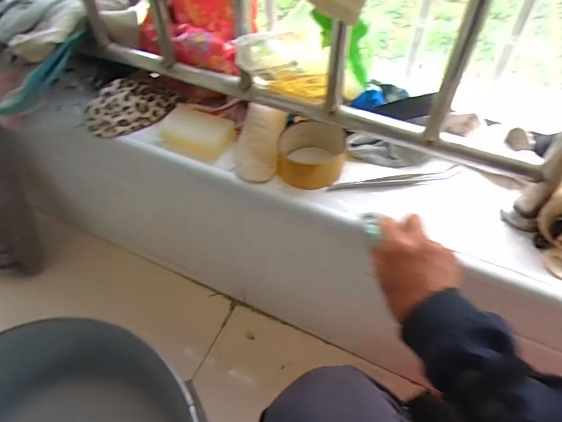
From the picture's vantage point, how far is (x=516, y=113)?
0.61 metres

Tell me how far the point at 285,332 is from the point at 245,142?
1.394 ft

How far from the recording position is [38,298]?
957 millimetres

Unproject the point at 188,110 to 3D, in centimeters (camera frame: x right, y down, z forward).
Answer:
(-14.1, -15.2, 62.3)

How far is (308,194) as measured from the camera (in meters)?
0.55

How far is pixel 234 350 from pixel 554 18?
2.416ft

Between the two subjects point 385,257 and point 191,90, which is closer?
point 385,257

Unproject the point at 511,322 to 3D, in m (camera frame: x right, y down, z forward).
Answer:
(0.281, 0.135, 0.506)

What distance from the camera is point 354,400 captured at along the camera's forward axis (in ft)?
0.99

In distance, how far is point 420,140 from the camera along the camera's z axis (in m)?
0.49

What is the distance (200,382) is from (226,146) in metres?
0.45

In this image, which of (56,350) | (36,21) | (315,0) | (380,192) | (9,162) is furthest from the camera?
(9,162)

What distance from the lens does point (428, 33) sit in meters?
0.62

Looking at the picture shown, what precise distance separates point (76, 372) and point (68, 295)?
14.82 inches

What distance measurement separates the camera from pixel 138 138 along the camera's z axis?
1.990 ft

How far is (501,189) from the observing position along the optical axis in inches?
20.66

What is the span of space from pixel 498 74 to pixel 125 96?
555mm

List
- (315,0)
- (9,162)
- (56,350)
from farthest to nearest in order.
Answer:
(9,162) → (56,350) → (315,0)

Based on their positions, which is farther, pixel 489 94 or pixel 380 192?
pixel 489 94

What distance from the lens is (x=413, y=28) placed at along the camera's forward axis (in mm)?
620

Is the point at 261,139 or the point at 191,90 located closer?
the point at 261,139

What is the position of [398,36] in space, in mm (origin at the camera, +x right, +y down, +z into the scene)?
(179, -267, 631)

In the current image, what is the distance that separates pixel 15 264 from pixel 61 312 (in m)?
0.19
